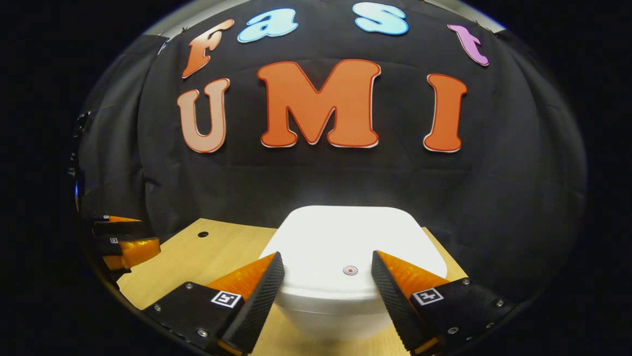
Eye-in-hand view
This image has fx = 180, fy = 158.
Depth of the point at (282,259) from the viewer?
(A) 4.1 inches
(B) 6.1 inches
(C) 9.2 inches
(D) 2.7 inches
B
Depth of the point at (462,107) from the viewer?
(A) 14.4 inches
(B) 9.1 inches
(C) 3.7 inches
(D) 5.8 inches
A
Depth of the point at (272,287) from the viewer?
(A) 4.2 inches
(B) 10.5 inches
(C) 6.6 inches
A
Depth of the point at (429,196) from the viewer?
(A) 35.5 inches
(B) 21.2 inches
B
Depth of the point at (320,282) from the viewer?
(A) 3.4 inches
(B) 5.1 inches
B
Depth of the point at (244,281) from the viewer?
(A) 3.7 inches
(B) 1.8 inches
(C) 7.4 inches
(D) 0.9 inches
A
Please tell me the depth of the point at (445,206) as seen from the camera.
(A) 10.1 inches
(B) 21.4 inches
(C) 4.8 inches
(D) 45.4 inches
B
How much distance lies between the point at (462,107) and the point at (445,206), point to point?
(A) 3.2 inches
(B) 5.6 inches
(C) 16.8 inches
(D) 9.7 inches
C
